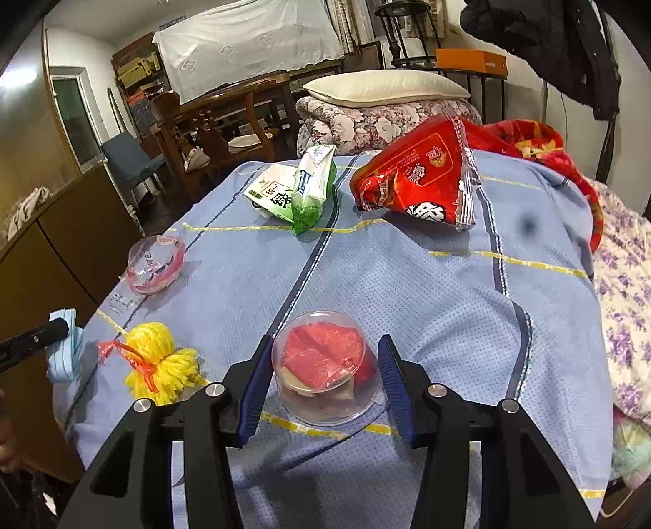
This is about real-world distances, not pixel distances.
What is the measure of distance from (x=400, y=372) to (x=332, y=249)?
0.133m

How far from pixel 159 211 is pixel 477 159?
2.393 metres

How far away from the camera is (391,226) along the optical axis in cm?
18.8

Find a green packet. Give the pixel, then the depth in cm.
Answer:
(305, 193), 19.6 cm

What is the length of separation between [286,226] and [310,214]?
0.153ft

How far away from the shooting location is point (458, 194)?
151mm

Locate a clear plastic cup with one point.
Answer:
(326, 368)

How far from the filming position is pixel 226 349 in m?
0.153

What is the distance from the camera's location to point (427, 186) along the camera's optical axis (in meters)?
0.179

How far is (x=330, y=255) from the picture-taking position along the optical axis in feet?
0.656

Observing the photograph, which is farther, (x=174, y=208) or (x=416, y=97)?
(x=174, y=208)

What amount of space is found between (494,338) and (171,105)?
1.112 metres

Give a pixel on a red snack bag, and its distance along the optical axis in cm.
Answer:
(417, 181), 18.4 cm

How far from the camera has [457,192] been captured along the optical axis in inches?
6.05

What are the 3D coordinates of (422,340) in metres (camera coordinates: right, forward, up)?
(0.050, 0.122, -0.039)

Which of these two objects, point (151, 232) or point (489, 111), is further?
point (151, 232)

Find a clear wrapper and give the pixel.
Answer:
(157, 264)

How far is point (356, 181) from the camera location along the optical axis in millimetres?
194

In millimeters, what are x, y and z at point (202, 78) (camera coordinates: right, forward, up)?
(-1331, 2010, 2040)

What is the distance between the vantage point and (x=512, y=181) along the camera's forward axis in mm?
237

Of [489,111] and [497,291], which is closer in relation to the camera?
[497,291]
